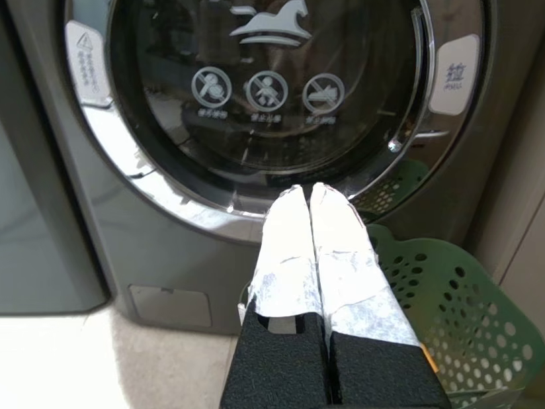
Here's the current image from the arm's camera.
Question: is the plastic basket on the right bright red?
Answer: no, it's green

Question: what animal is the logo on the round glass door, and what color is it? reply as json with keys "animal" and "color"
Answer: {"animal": "horse", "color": "white"}

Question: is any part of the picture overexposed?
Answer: yeah, the floor at the bottom left is washed out by bright light.

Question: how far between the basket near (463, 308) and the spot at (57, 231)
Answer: Just about 73.6 centimeters.

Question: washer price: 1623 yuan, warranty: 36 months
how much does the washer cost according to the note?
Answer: 1623 yuan

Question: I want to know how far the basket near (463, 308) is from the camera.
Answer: It's about 71.6 centimeters away.

